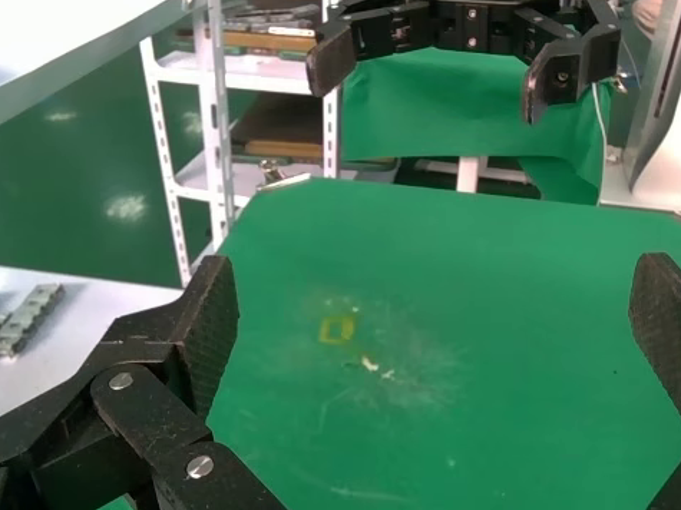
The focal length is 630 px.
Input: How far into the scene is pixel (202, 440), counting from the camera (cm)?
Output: Roughly 9.6 centimeters from the viewpoint.
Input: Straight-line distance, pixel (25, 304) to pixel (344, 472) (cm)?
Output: Just about 49.2 centimeters.
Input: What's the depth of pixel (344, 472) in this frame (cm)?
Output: Approximately 46.1 centimeters.
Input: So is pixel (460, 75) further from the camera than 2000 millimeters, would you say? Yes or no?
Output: No
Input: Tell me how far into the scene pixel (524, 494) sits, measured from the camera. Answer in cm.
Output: Depth: 44.4 centimeters.
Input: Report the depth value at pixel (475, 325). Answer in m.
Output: It's 0.586 meters away.
